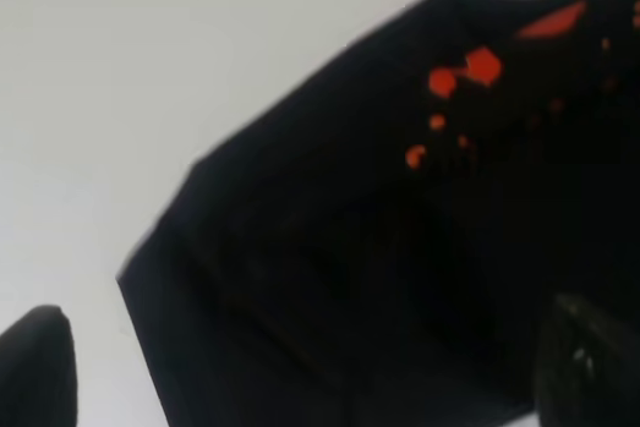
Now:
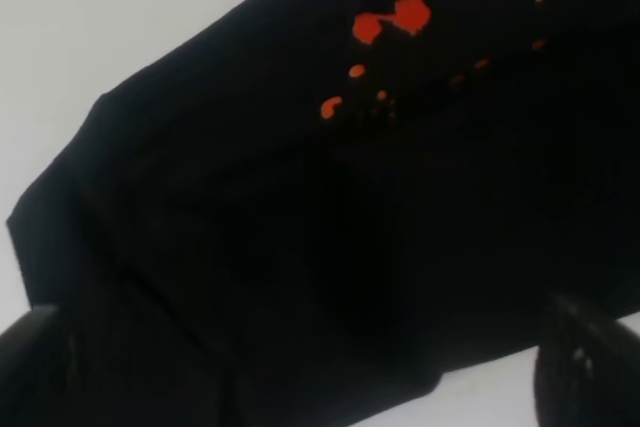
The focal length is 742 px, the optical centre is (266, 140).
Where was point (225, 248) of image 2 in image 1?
[276, 299]
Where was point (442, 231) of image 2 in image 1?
[484, 278]
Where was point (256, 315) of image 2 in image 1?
[308, 363]
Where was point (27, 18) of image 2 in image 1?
[88, 89]
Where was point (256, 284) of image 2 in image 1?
[307, 333]
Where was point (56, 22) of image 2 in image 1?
[114, 91]
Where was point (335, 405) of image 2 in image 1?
out of view
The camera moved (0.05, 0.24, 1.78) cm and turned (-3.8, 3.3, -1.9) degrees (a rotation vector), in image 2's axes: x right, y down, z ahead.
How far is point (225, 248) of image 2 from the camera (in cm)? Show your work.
Match in image 1: (276, 299)
Lens distortion: small
Without the rotation = (276, 299) rotated by (3.8, -3.3, 1.9) degrees = (229, 248)
Shift in x = 229 - 225 = 4 px, too small to triangulate
Depth by eye ~ 27.6 cm
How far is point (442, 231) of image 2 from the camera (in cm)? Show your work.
Match in image 1: (484, 278)
Lens distortion: small
Without the rotation = (484, 278) rotated by (3.8, -3.3, 1.9) degrees = (433, 232)
Shift in x = 433 - 442 = -9 px, too small to triangulate
Depth by eye ~ 25.9 cm
